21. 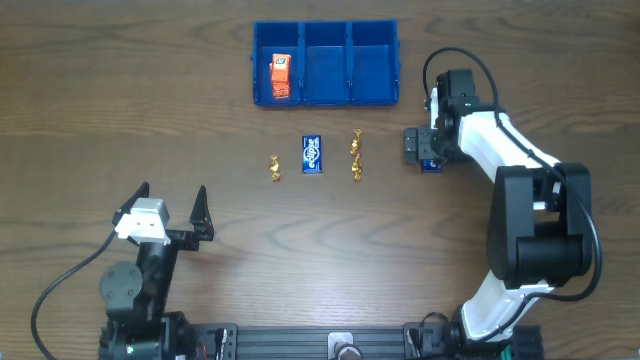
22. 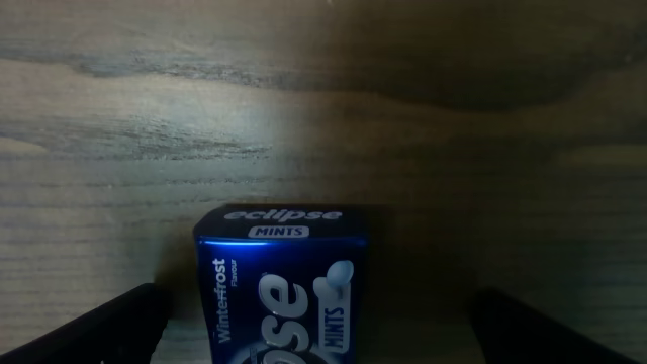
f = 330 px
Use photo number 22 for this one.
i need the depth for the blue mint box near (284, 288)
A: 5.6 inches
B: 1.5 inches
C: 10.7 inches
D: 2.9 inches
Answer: D: 2.9 inches
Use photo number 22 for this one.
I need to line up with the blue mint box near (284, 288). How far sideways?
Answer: Left 0.3 inches
